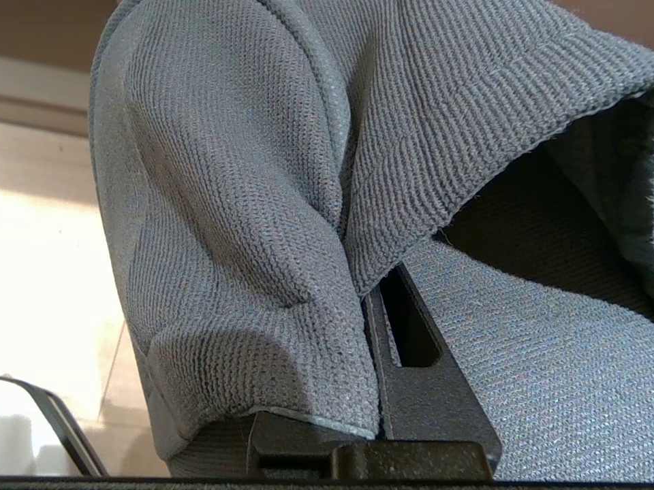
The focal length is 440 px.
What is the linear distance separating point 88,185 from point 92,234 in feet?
0.288

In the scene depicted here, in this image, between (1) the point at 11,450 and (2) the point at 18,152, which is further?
(2) the point at 18,152

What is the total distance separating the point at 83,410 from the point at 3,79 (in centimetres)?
51.8

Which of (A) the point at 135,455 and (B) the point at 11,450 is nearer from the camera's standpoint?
(B) the point at 11,450

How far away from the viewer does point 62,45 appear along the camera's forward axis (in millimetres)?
697

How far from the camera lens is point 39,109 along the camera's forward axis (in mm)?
670

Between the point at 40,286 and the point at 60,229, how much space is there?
0.094 m

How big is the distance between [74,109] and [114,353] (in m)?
0.382

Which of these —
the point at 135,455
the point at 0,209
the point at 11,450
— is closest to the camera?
the point at 11,450

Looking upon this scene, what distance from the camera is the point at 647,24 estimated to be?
3.331 ft

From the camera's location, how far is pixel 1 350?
58.3cm

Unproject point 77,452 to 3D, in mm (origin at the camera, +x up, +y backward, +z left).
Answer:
(-178, -363, 214)

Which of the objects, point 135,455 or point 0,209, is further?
point 0,209

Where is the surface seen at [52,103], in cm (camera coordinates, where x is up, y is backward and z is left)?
(22.0, -65.8, 42.6)

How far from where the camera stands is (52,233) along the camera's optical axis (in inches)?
25.87

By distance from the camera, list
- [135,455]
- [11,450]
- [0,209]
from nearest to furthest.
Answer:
[11,450] < [135,455] < [0,209]

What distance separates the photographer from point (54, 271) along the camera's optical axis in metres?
0.637

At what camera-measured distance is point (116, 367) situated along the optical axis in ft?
1.981

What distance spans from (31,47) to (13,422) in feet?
2.011

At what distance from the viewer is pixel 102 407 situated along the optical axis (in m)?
0.582

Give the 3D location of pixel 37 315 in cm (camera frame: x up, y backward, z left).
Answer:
(-10.1, -60.9, 41.8)

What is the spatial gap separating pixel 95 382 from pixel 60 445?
0.846 ft

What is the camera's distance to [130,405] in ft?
1.934
